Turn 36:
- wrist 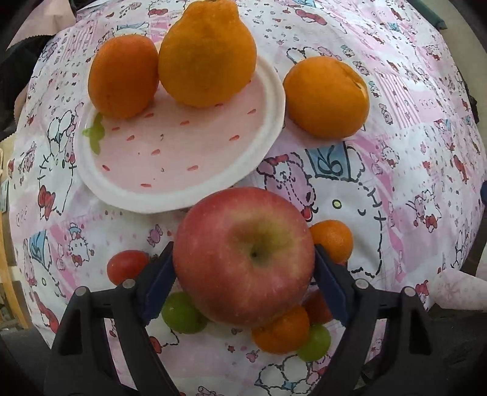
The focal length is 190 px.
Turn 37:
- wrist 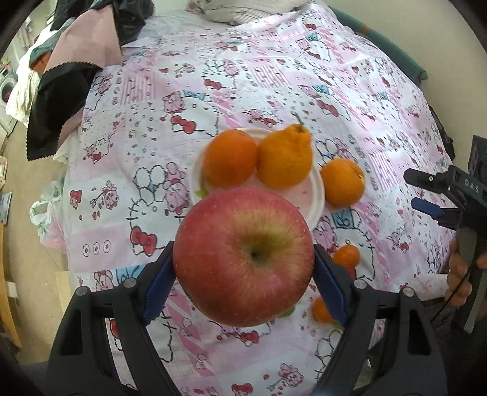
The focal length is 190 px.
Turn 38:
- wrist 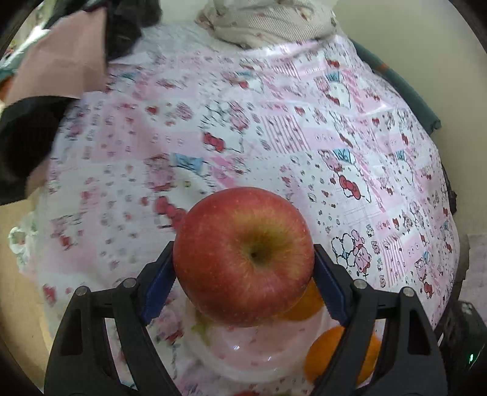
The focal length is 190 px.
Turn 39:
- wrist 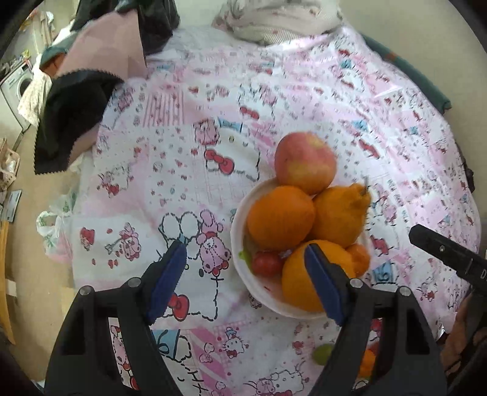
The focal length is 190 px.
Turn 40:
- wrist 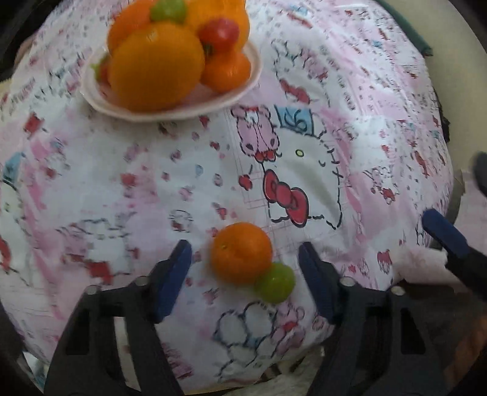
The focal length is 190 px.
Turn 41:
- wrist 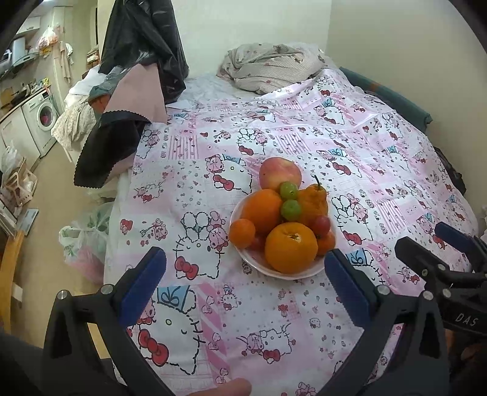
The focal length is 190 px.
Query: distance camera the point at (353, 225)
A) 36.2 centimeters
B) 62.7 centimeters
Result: A)
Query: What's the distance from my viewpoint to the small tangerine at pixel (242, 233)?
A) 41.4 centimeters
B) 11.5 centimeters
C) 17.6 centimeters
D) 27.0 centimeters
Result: D)
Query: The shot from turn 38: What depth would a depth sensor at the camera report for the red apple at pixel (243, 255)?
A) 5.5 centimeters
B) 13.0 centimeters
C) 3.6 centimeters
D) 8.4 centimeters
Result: D)
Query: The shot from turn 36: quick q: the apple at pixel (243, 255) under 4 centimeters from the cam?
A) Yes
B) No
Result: B)
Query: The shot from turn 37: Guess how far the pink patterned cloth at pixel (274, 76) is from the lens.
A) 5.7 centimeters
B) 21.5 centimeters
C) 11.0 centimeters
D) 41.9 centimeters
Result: D)
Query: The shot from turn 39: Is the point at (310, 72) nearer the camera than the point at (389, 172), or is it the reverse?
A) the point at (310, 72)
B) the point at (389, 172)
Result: B)
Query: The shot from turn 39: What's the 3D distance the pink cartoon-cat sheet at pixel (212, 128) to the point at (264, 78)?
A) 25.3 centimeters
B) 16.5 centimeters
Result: A)
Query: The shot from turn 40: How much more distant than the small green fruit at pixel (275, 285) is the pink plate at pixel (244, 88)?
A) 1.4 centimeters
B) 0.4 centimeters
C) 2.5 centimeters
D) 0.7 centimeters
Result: C)
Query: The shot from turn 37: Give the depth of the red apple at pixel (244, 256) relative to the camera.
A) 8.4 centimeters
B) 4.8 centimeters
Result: A)
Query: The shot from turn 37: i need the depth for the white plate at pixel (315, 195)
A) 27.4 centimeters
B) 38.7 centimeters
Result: A)
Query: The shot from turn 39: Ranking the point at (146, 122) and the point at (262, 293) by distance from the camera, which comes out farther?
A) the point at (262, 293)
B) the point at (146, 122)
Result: B)
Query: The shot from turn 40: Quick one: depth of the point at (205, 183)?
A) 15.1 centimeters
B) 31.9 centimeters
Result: A)
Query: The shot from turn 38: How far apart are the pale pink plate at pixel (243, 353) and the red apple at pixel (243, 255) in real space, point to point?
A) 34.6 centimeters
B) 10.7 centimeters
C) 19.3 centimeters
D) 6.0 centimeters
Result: C)
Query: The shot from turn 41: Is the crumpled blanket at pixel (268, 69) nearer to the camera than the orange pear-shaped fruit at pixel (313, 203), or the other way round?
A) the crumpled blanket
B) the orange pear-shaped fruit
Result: B)
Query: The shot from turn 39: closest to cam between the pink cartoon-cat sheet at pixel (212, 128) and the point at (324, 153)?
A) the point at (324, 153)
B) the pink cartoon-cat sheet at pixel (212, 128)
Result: A)
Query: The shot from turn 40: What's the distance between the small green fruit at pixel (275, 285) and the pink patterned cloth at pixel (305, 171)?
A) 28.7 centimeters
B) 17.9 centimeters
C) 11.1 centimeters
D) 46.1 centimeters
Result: C)
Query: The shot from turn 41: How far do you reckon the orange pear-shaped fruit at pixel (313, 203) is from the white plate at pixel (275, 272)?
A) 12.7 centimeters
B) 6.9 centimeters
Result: A)
